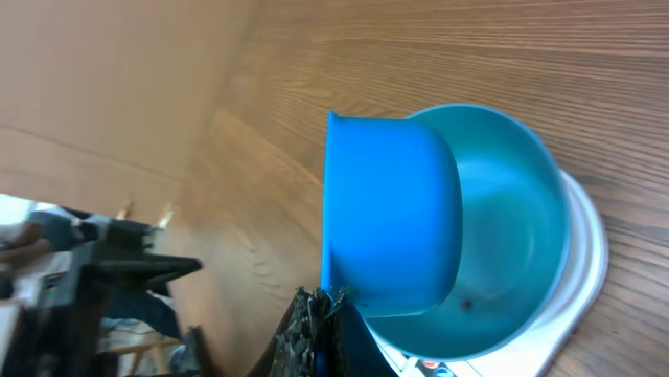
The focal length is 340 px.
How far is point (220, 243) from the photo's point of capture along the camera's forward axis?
0.658 meters

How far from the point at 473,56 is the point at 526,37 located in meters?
0.051

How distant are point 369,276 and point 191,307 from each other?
0.673m

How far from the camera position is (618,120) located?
0.805 ft

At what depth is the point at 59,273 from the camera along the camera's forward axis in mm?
237

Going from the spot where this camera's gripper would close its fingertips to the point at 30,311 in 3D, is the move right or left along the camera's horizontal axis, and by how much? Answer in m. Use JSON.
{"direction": "left", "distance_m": 0.193}

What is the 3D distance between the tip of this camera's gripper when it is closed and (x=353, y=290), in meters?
0.015

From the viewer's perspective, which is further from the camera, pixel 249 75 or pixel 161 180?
pixel 161 180

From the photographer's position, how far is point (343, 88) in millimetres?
503

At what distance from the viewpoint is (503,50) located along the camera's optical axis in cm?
32.8

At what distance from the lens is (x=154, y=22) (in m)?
0.737

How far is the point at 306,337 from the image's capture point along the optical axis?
0.067m

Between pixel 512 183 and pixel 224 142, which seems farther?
pixel 224 142

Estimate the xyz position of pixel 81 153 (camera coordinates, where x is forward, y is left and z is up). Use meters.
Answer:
(0.760, 0.566, 0.075)

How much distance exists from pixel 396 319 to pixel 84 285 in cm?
22.5

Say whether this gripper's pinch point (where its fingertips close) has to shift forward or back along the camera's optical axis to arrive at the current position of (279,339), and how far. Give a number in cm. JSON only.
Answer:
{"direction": "back", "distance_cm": 2.9}

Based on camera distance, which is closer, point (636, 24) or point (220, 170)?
point (636, 24)

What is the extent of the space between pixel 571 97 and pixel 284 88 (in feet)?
1.559

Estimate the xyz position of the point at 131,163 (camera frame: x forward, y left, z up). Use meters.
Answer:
(0.830, 0.493, 0.056)

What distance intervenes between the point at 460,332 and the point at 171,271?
0.732 feet

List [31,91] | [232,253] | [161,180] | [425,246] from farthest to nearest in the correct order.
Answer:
1. [161,180]
2. [31,91]
3. [232,253]
4. [425,246]

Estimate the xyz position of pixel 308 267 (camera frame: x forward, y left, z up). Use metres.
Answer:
(0.449, 0.030, -0.107)

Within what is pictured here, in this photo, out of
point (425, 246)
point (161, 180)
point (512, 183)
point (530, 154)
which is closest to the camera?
point (425, 246)

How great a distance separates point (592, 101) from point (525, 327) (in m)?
0.199

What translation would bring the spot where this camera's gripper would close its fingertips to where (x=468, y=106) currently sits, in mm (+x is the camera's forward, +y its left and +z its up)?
(124, -89, 87)

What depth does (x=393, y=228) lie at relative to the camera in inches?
4.30

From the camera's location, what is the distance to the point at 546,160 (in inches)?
7.09
